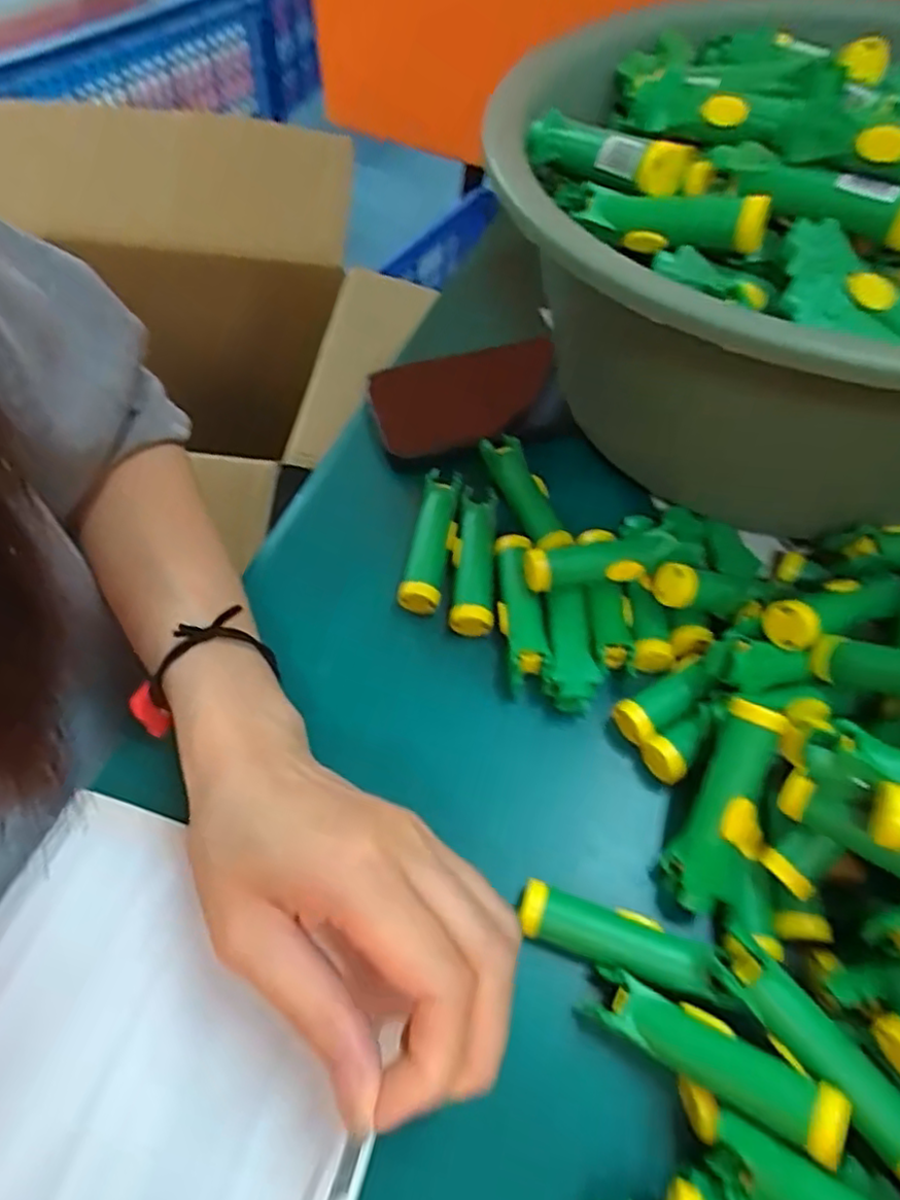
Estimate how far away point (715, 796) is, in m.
0.256
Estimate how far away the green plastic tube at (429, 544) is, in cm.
35.4
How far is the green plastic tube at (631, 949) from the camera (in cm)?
25.5
